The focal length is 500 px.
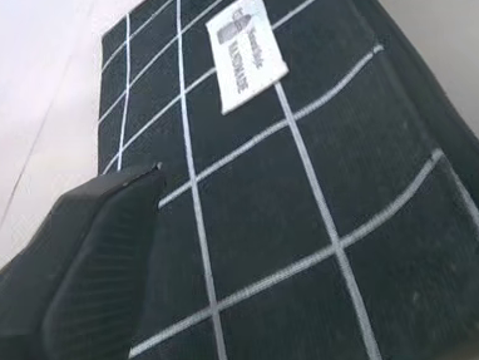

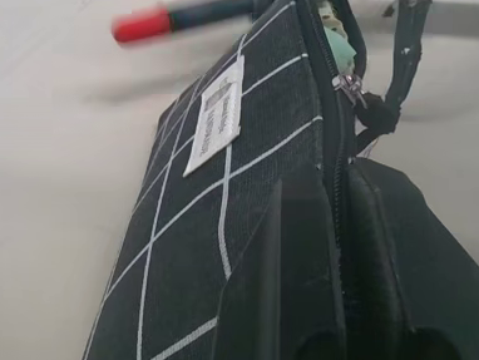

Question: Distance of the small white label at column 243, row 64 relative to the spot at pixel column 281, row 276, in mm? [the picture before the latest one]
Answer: 75 millimeters.

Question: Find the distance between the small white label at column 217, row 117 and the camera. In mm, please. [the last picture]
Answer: 175 millimeters.

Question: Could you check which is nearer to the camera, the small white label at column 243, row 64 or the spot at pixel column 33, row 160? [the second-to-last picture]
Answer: The small white label at column 243, row 64.

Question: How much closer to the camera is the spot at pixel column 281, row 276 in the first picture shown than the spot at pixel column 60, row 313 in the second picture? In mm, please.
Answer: 98 millimeters.

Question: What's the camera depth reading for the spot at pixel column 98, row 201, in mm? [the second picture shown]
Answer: 253 millimeters.

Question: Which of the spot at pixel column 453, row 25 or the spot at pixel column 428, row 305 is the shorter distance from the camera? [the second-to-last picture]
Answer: The spot at pixel column 428, row 305.

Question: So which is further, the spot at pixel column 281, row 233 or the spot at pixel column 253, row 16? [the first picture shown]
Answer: The spot at pixel column 253, row 16.

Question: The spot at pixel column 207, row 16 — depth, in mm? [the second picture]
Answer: 327 millimeters.

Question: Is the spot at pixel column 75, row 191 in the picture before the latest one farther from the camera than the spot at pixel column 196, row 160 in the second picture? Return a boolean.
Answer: False

